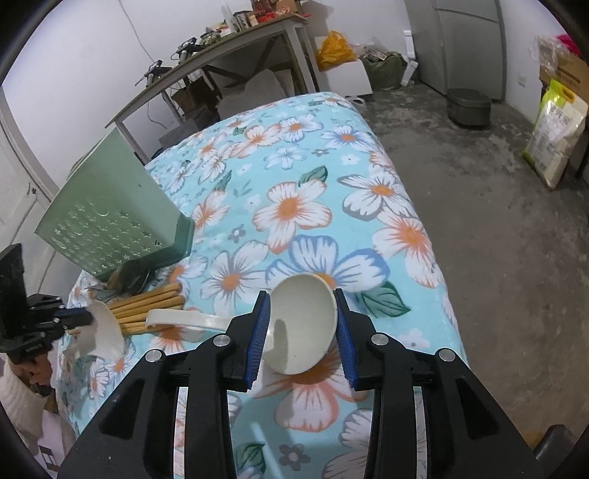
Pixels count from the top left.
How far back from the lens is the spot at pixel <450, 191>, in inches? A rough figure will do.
29 in.
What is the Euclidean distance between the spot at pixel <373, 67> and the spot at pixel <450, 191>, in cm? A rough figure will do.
123 cm.
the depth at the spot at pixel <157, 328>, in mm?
157 mm.
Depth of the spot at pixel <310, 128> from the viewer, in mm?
252 mm.
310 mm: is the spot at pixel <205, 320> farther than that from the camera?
No.
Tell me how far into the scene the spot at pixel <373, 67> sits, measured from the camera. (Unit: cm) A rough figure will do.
126 cm.
